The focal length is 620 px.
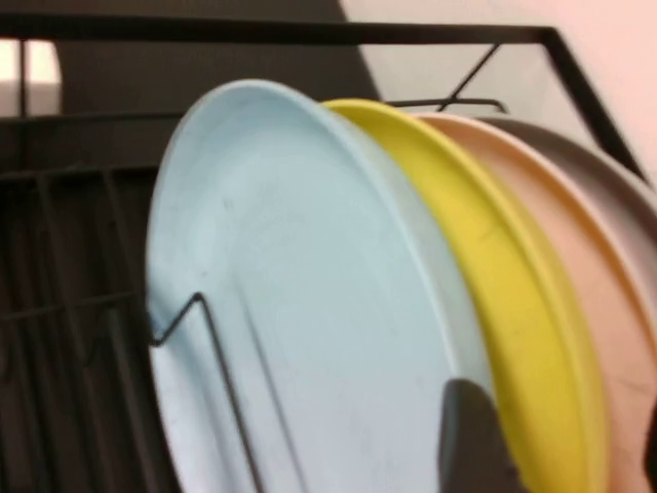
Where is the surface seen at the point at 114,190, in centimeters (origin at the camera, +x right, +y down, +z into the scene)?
(-10.9, -3.6, 32.2)

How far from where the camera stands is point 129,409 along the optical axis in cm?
27.7

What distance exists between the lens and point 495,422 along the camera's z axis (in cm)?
9.8

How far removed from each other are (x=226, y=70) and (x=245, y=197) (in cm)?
16.5

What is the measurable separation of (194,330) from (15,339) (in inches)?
2.99

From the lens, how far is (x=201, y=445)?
0.282 metres

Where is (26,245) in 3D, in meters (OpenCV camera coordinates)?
(-0.141, -0.007, 0.294)

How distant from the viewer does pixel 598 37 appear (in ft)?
1.151

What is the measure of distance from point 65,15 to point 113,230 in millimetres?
123

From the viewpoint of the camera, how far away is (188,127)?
24.6cm

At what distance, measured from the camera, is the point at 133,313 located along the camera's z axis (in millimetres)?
301

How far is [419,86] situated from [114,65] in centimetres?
20.1

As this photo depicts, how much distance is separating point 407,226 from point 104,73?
0.875 ft

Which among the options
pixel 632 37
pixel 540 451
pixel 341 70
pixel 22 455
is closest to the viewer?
pixel 540 451

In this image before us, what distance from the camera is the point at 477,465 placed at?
86 millimetres

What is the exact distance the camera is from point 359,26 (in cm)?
27.1

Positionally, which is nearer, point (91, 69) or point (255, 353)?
point (255, 353)

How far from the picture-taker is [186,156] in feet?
0.847

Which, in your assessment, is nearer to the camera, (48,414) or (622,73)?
(48,414)

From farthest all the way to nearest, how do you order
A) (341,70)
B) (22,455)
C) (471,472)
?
(341,70) > (22,455) > (471,472)

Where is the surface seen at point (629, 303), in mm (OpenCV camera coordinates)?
(73, 10, 151)

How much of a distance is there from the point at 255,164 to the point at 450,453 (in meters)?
0.166
